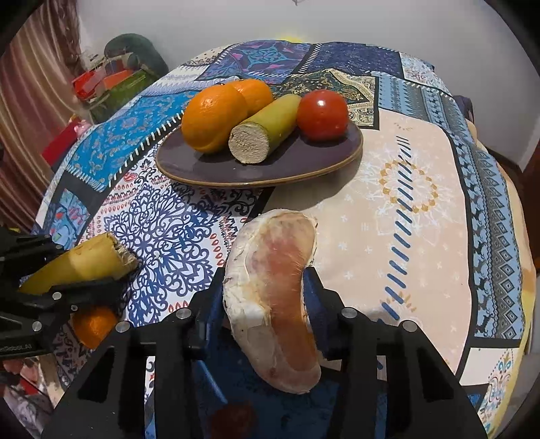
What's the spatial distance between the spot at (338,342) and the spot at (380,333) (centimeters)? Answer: 1.7 cm
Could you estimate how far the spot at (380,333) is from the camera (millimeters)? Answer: 61 mm
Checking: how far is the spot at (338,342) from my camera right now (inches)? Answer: 2.5 in
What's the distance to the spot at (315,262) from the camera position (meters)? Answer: 0.119 m
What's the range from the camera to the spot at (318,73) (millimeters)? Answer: 273 mm
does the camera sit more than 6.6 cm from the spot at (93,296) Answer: yes
